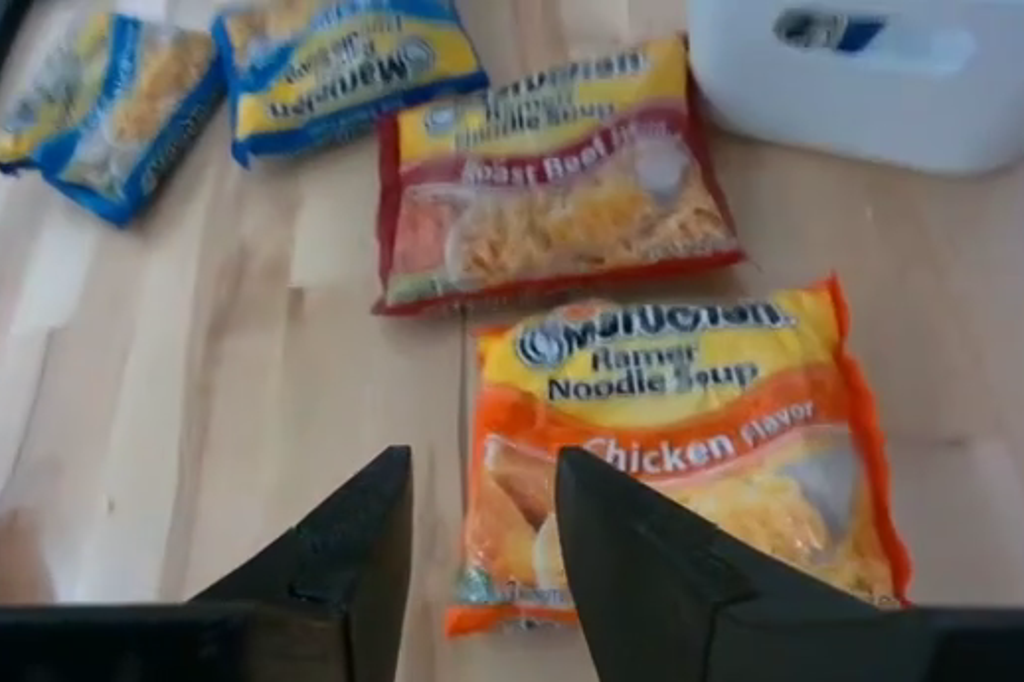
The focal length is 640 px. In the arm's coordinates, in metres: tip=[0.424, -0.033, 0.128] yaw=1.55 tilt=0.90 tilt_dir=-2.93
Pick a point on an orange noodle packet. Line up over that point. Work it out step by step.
Orange noodle packet: pixel (688, 455)
Where the gripper would land: (551, 581)
Error right in the picture ~ 0.045 m
Error up in the picture ~ 0.035 m
Picture right, in the arm's axes = (cos(yaw), sin(yaw)) = (cos(1.55), sin(1.55)) = (0.021, 1.000)
Picture up, in the arm's axes = (-sin(yaw), cos(yaw)) = (-1.000, 0.021)
Move = error right * picture right + error up * picture up = 0.045 * (0.021, 1.000) + 0.035 * (-1.000, 0.021) = (-0.034, 0.046) m
New position = tip + move = (0.424, -0.033) + (-0.034, 0.046) = (0.390, 0.013) m
Distance to move = sqrt((-0.034)**2 + 0.046**2) = 0.057 m
Lined up before the move (within 0.02 m)? 0.057 >= 0.02, so no
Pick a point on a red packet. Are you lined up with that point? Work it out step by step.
Red packet: pixel (550, 180)
Where the gripper would land: (551, 581)
Error right in the picture ~ 0.015 m
Error up in the picture ~ 0.150 m
Picture right, in the arm's axes = (cos(yaw), sin(yaw)) = (cos(1.55), sin(1.55)) = (0.021, 1.000)
Picture up, in the arm's axes = (-sin(yaw), cos(yaw)) = (-1.000, 0.021)
Move = error right * picture right + error up * picture up = 0.015 * (0.021, 1.000) + 0.150 * (-1.000, 0.021) = (-0.150, 0.018) m
New position = tip + move = (0.424, -0.033) + (-0.150, 0.018) = (0.274, -0.015) m
Distance to move = sqrt((-0.150)**2 + 0.018**2) = 0.151 m
Lined up (within 0.02 m)? 0.151 >= 0.02, so no
